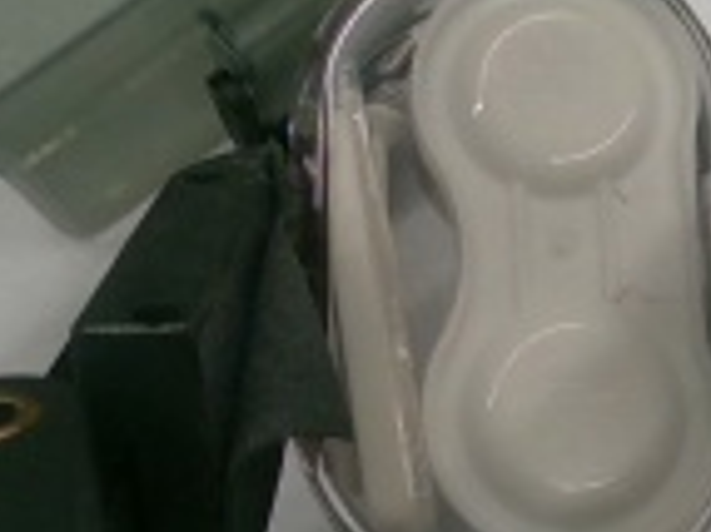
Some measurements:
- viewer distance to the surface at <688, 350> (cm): 9.8
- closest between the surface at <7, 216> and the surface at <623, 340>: surface at <623, 340>
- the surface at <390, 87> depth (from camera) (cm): 10.7
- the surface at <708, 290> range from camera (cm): 10.0
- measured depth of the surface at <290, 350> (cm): 9.6
